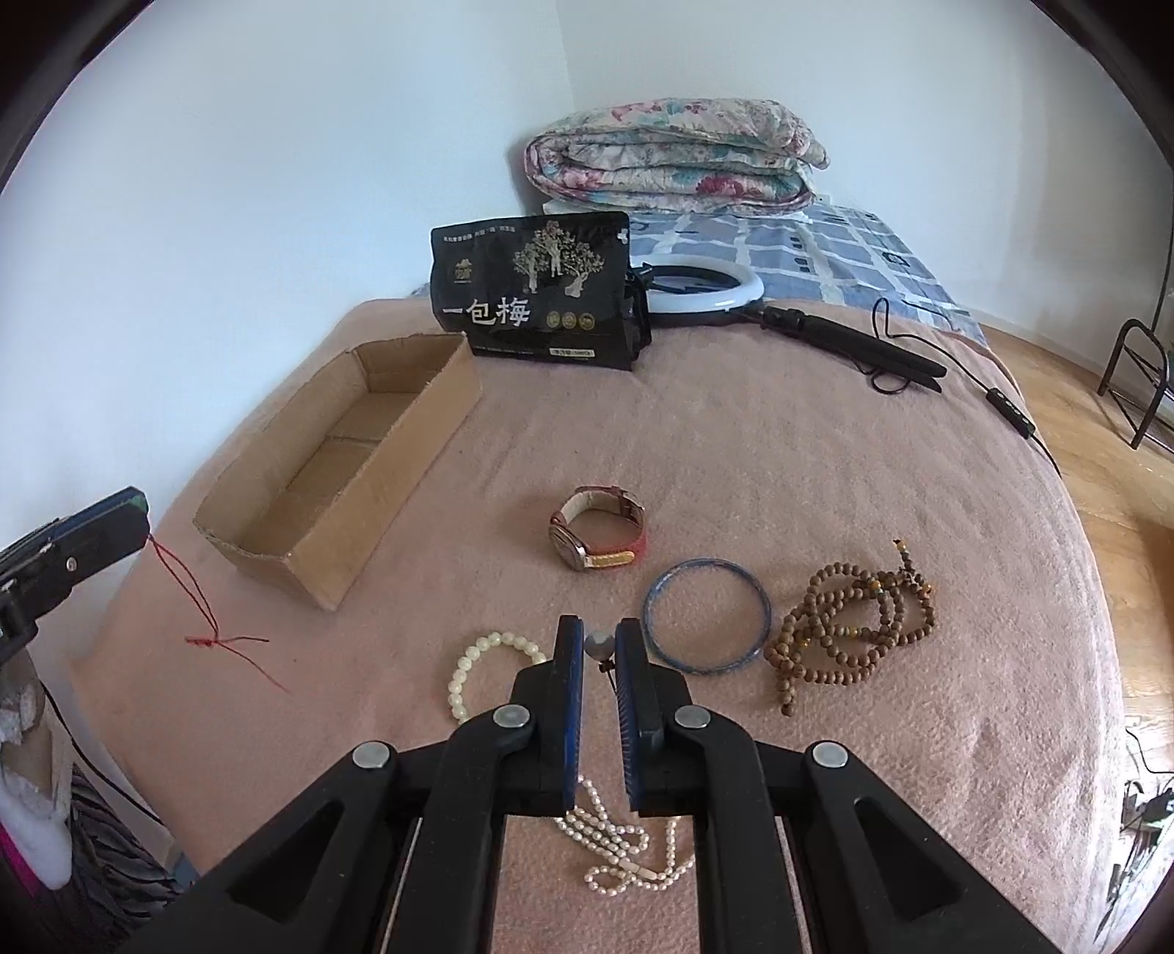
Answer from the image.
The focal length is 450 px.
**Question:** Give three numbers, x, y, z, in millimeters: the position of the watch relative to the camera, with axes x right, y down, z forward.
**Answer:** (-1, -7, 297)

